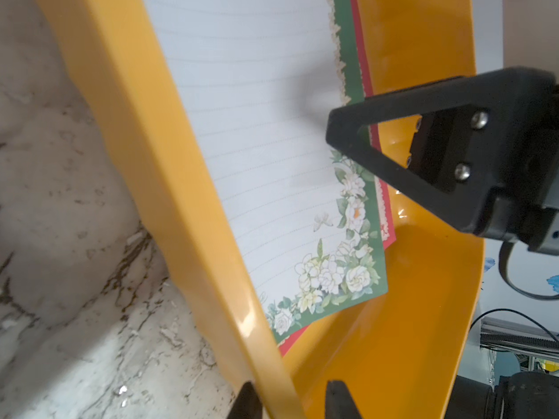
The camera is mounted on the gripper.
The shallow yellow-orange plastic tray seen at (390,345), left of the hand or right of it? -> right
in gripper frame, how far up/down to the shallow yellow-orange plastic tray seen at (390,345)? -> down: 7.9 centimeters
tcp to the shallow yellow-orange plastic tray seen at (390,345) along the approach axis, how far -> 9.0 centimeters
